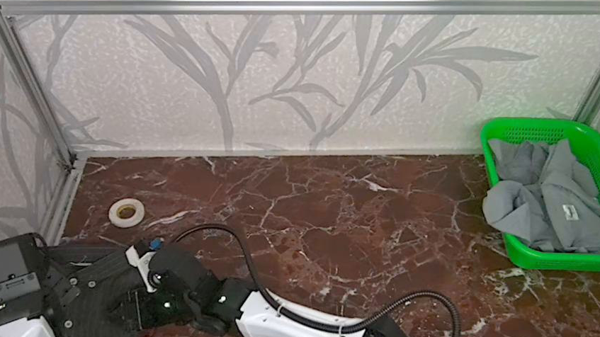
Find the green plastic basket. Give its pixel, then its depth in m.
(556, 204), 1.048 m
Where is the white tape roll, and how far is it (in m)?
(128, 212), 1.142 m
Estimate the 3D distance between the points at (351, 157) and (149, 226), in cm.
49.3
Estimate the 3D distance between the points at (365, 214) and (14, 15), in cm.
79.4
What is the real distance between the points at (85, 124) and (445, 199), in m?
0.85
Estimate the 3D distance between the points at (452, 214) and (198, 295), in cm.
62.3
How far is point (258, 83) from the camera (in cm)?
114.4
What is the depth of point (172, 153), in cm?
125.8
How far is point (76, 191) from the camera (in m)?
1.19
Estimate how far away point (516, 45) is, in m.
1.08
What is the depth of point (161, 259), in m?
0.77
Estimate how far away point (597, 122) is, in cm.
116.8
